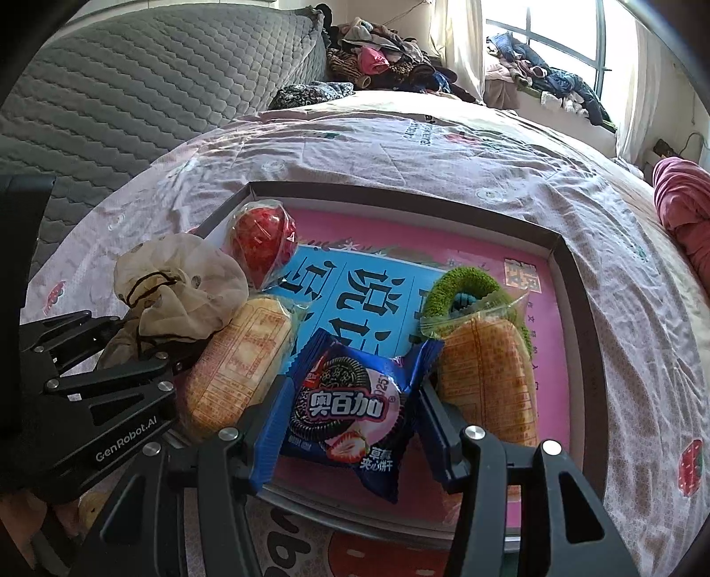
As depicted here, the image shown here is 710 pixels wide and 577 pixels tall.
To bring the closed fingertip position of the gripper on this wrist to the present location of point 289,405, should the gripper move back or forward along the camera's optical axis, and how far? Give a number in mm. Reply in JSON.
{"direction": "back", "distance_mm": 24}

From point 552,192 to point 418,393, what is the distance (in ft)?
1.11

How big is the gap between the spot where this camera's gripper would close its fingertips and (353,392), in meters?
0.03

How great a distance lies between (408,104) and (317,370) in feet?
3.19

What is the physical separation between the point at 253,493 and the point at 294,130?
21.69 inches

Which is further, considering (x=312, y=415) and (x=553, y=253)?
(x=553, y=253)

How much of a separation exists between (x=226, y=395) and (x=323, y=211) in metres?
0.19

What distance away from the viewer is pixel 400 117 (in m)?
0.49

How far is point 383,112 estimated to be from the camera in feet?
1.68

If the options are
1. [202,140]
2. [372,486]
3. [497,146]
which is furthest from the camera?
[202,140]

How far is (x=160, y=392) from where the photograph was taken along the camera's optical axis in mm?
86

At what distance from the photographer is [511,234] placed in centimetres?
19.9

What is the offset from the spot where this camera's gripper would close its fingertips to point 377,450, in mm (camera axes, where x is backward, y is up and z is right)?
(39, -15, 8)

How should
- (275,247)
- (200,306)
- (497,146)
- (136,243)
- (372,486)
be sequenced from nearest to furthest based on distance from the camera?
(372,486) → (200,306) → (275,247) → (136,243) → (497,146)

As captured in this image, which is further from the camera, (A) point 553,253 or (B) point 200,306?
(A) point 553,253

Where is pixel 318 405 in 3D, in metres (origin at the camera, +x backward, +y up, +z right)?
(-0.108, -0.039, -0.014)

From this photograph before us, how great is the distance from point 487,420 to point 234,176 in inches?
15.17

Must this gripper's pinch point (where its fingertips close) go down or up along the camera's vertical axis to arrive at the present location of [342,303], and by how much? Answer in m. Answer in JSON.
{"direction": "up", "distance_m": 0.041}

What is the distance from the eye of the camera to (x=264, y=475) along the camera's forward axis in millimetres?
67

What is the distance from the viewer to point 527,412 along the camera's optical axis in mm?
88

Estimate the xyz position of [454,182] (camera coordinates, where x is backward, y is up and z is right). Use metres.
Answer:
(-0.271, 0.145, 0.116)

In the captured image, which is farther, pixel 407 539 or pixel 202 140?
pixel 202 140

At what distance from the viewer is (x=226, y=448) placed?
2.58 inches

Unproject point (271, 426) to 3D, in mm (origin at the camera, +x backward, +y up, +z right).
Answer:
(-81, -38, -27)

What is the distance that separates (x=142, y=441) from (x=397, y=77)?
171.9 cm

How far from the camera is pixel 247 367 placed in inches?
4.82

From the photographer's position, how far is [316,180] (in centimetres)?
27.7
